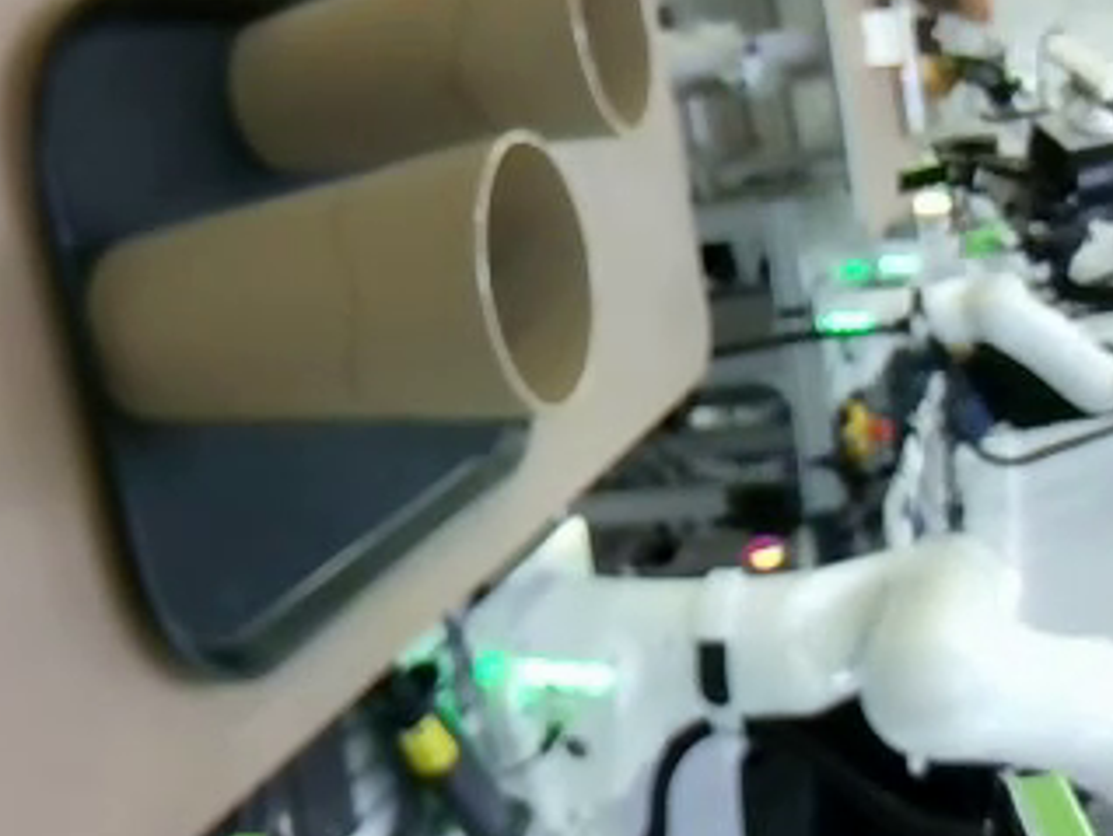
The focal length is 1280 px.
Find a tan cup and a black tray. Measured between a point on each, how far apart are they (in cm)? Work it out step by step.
Tan cup: pixel (519, 36), depth ~ 43.7 cm
Black tray: pixel (253, 526), depth ~ 49.5 cm
Difference across the image ~ 20.8 cm
Depth difference = 49.5 - 43.7 = 5.8 cm
Distance = sqrt(difference across the image**2 + depth difference**2) = sqrt(20.8**2 + 5.8**2) = 21.6 cm
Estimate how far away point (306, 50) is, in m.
0.480
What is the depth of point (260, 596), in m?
0.495
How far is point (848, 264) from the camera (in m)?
2.611
